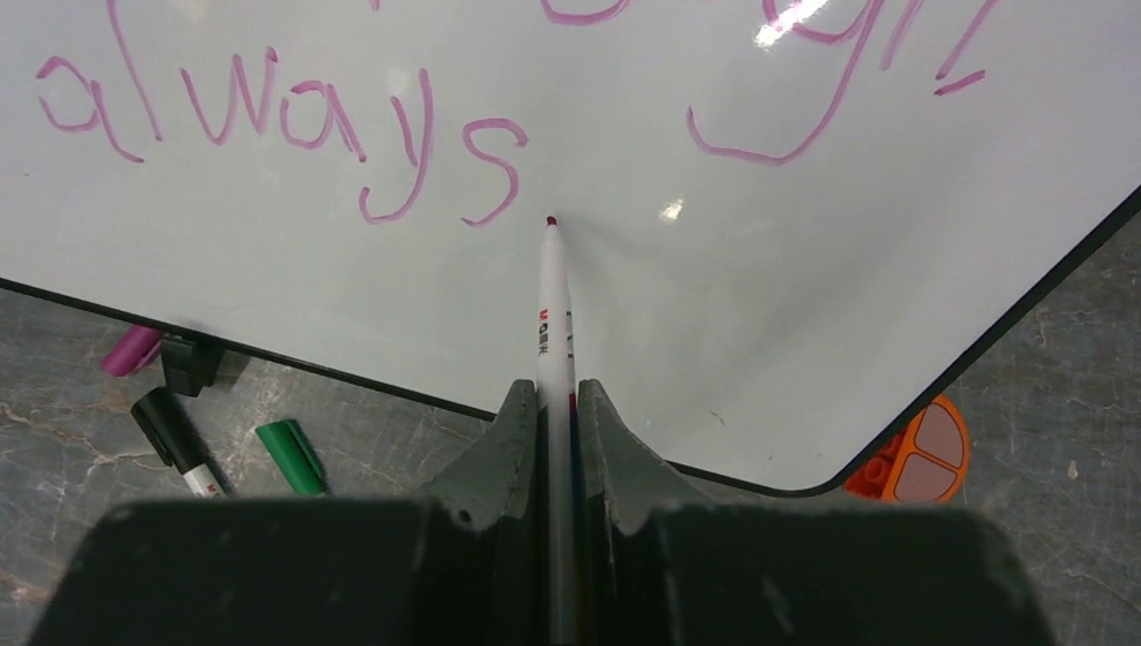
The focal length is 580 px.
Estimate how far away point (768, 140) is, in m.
0.167
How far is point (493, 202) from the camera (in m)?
0.194
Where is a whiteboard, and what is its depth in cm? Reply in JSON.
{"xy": [821, 174], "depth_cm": 17.1}
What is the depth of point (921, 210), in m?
0.173
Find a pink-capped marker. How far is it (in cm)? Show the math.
Pixel: (140, 343)
Opposite edges: (114, 375), (152, 330)
Span in the image = sqrt((152 - 114)^2 + (375 - 330)^2) = 59 px
Physical span: about 2.6 cm
Depth = focal length * physical span / span in the image = 580 * 2.6 / 59 = 25.6 cm
